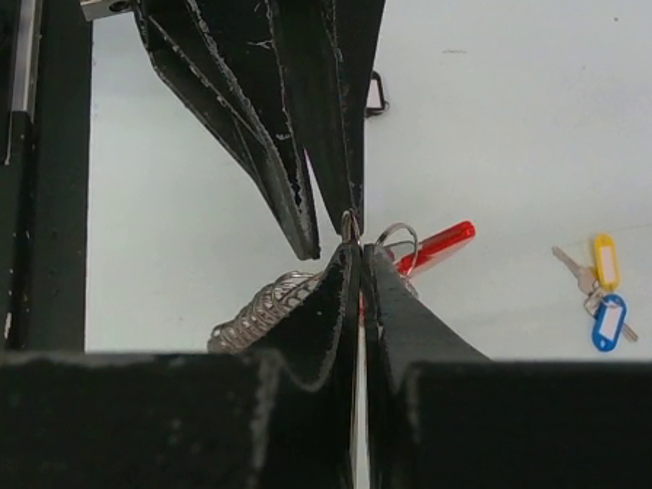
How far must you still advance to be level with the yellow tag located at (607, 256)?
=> 7.0 inches
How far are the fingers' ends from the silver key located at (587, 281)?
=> 14.9 inches
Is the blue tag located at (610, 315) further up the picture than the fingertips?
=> no
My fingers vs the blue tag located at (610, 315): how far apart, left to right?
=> right 7.8 inches
